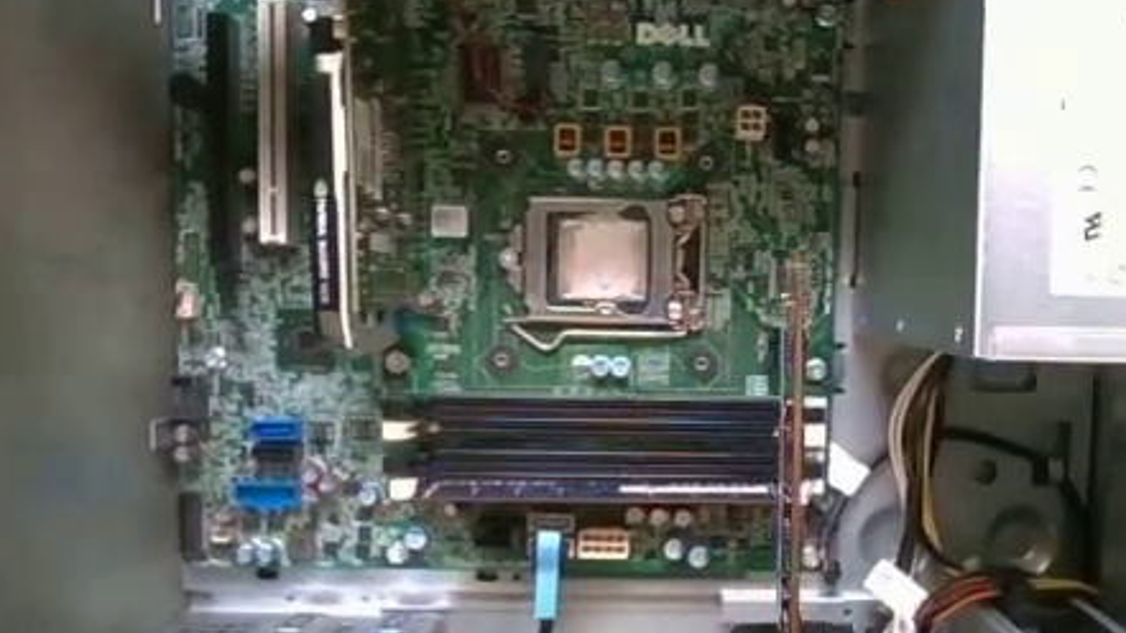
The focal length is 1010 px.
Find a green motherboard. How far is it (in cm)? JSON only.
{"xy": [588, 146], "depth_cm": 37.3}
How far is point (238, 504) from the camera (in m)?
0.378
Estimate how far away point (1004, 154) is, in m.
0.239
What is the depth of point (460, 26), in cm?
36.8
